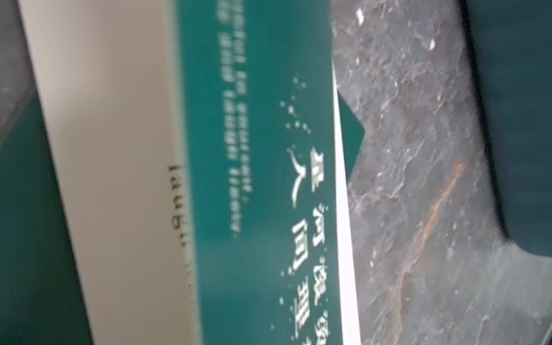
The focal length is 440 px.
Given 20 inches, is the spot at x=533, y=177 nearer the camera than that? (yes/no)
Answer: Yes.
Is the spot at x=32, y=247 further away from the camera than the spot at x=435, y=201? (yes/no)
Answer: No.
The spot at x=493, y=311 and the spot at x=374, y=125: which is further from the camera? Reply in plain English.
Answer: Measured from the camera, the farther of the spot at x=493, y=311 and the spot at x=374, y=125 is the spot at x=493, y=311.
Estimate how far from the lens the spot at x=157, y=188 is. Reply in plain English.
Answer: The spot at x=157, y=188 lies at roughly 4 inches from the camera.
Can you tell how far the spot at x=364, y=76 is from the camera? Reply in plain English.
Answer: The estimated depth of the spot at x=364, y=76 from the camera is 6 inches.
need distance the spot at x=435, y=201 to the spot at x=364, y=76
Reply in plain English.
Answer: The spot at x=435, y=201 and the spot at x=364, y=76 are 3 inches apart.
Let me check the distance from the spot at x=32, y=247 to the spot at x=157, y=188. Reply in plain English.
Answer: A string stretched from the spot at x=32, y=247 to the spot at x=157, y=188 would measure 1 inch.
